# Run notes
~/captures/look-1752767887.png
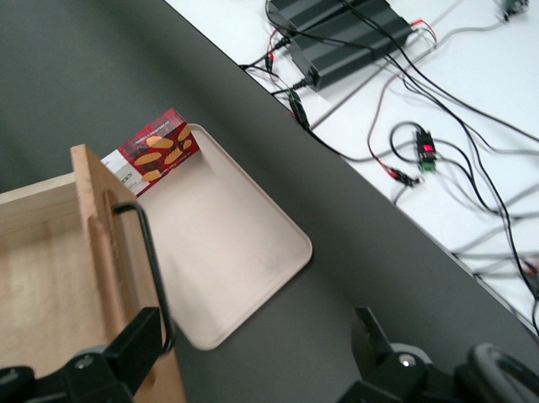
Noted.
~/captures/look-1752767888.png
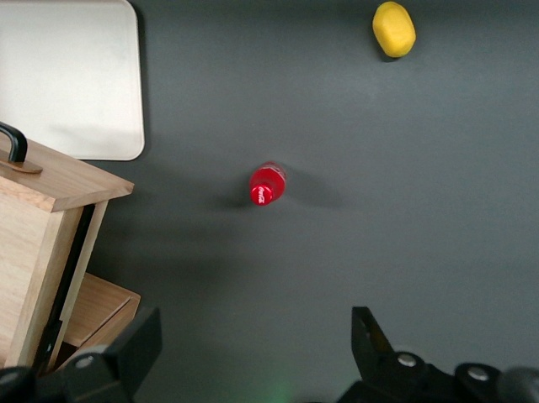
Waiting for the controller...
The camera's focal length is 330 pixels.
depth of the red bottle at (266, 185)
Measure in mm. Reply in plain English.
I'd estimate 408 millimetres.
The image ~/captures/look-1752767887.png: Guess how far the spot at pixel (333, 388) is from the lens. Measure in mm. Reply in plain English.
I'd say 524 millimetres.
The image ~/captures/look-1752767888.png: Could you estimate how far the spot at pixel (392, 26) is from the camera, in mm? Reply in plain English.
It's about 488 millimetres away.
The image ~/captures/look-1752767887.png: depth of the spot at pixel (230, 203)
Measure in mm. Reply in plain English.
I'd say 632 millimetres.
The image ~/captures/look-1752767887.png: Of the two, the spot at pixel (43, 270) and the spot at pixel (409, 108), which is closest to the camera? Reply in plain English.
That would be the spot at pixel (43, 270).
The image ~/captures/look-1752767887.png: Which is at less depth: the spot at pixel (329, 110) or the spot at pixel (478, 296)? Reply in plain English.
Going with the spot at pixel (478, 296).
